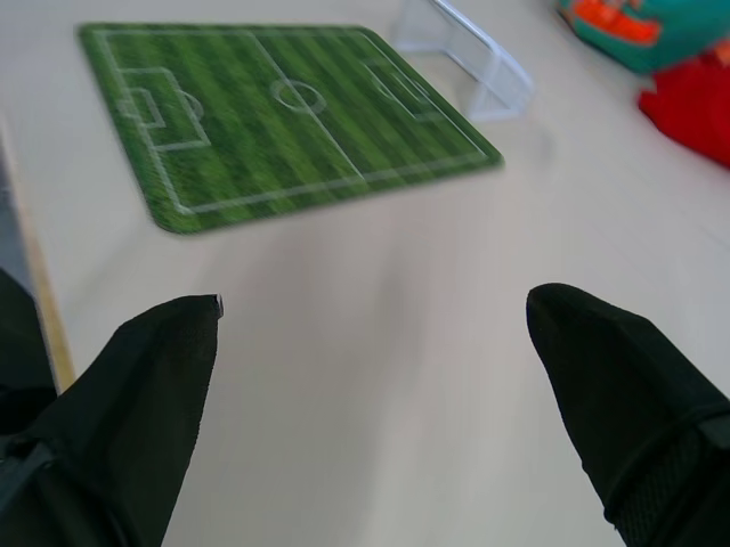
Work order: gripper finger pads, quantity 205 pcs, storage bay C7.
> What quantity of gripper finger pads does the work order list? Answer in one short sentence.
The work order lists 205 pcs of gripper finger pads.
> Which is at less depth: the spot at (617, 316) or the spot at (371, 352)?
the spot at (617, 316)
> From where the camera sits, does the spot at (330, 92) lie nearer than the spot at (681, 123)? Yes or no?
yes
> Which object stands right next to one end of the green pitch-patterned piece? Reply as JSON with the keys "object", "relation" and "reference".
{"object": "small white toy goal", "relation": "next to", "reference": "green pitch-patterned piece"}
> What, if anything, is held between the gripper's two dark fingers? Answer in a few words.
Nothing, it is empty
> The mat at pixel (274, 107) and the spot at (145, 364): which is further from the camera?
the mat at pixel (274, 107)
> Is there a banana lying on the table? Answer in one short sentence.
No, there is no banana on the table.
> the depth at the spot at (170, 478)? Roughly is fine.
around 7 centimeters
